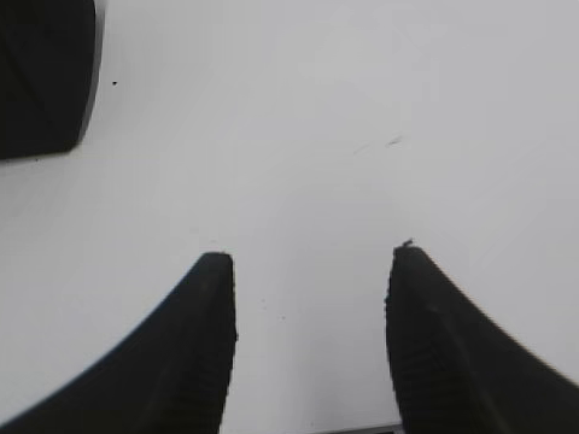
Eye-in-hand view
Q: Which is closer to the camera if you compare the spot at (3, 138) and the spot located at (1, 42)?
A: the spot located at (1, 42)
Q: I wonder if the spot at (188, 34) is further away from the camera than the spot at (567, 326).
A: yes
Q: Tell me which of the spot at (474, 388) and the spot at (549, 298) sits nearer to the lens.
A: the spot at (474, 388)
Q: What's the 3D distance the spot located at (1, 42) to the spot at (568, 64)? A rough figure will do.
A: roughly 344 millimeters
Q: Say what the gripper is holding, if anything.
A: The gripper isn't holding anything; the space between its fingers is empty.
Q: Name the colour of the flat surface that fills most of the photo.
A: White or pale grey
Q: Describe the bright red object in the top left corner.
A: The object in the top left corner isn't bright red; it is black or very dark.
